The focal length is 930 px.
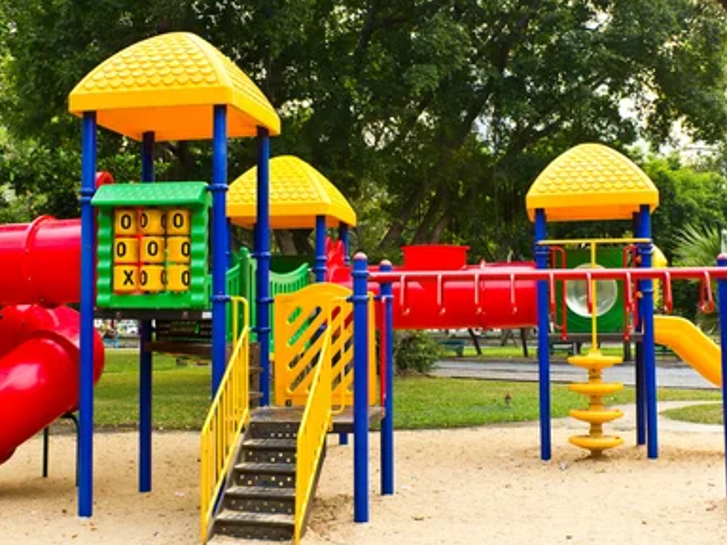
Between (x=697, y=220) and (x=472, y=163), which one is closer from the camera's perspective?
(x=472, y=163)

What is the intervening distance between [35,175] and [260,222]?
334 inches

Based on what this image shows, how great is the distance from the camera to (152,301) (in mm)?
8409

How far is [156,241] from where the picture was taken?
8393mm

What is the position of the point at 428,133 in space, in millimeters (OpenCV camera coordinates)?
(1594, -3391, 22467)

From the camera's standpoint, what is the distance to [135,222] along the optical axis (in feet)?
27.7

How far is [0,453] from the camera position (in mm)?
9206

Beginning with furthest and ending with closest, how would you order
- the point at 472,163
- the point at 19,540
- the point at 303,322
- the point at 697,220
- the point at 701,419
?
the point at 697,220, the point at 472,163, the point at 701,419, the point at 303,322, the point at 19,540

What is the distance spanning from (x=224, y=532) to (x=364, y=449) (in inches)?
53.7

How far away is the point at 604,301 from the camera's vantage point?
11.4m

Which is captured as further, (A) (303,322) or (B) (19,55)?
(B) (19,55)

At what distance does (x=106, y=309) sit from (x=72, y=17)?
35.4 ft

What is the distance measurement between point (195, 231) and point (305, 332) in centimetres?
180

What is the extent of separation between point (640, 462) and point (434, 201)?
14.1m

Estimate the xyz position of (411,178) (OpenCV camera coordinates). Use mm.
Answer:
(1205, -2334, 22994)

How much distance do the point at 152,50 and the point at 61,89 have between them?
10.2 m

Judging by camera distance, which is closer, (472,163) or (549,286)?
(549,286)

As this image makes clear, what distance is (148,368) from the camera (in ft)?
33.5

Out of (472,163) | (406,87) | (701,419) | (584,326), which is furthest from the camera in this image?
(472,163)

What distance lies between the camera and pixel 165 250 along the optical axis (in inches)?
329

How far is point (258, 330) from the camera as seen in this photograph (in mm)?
9653

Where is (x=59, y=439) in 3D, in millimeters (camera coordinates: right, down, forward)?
(-4650, 2562, 14440)

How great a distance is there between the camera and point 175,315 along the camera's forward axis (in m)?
8.67
